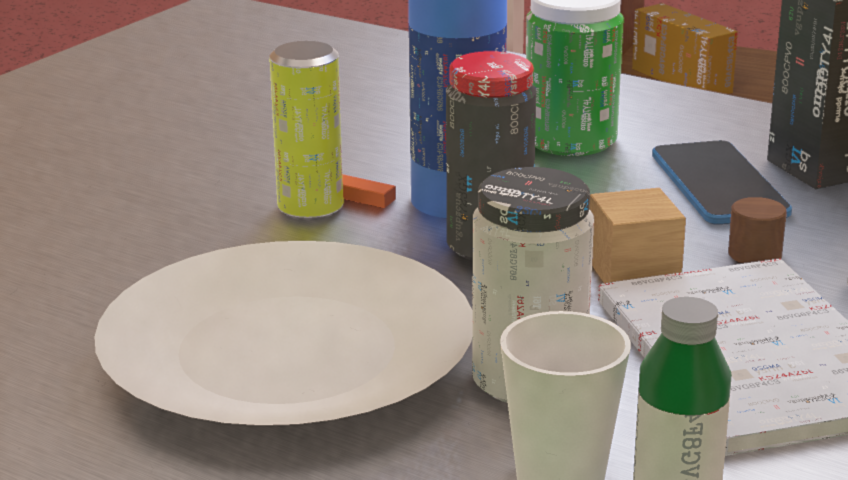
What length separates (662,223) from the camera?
1.133m

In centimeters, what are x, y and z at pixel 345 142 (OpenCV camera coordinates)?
(-6.9, -8.6, 140.8)

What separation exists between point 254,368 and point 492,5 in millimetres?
342

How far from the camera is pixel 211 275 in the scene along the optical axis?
3.756 ft

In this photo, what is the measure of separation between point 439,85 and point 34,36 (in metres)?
2.668

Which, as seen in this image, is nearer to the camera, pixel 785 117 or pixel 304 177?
pixel 304 177

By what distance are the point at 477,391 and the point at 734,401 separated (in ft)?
0.534

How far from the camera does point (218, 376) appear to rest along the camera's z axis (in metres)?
1.039

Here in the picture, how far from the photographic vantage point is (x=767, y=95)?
2415 mm

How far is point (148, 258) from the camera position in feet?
3.951

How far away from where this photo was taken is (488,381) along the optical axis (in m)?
1.010

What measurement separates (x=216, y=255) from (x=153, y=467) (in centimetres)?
24.3

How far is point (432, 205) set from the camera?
1.265 meters

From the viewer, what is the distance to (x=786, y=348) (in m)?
1.048

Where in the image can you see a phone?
[714, 177]

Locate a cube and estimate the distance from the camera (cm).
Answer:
[636, 235], 113.3 cm

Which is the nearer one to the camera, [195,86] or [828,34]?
[828,34]

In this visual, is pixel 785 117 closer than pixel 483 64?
No

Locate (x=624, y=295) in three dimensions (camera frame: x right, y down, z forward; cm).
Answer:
(14.1, 3.9, 111.6)
